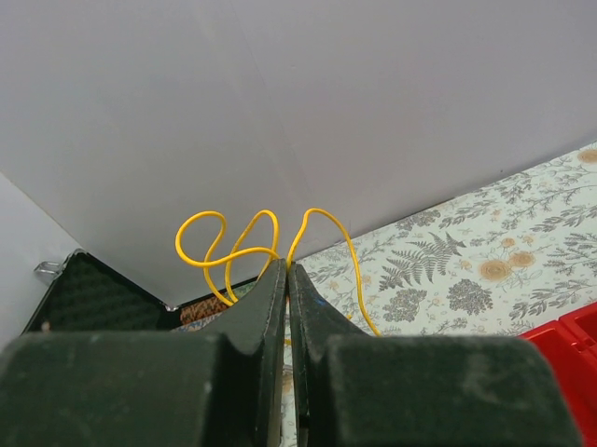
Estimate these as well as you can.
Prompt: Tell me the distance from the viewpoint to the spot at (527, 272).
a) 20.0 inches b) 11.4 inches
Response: a

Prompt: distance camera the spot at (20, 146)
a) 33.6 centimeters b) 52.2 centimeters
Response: b

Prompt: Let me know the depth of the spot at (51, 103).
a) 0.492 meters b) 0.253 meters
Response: a

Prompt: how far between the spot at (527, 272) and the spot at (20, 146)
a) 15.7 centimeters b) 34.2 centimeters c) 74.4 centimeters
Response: c

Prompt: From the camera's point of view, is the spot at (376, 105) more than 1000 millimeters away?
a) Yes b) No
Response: b

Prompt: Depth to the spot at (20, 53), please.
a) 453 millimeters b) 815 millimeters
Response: a

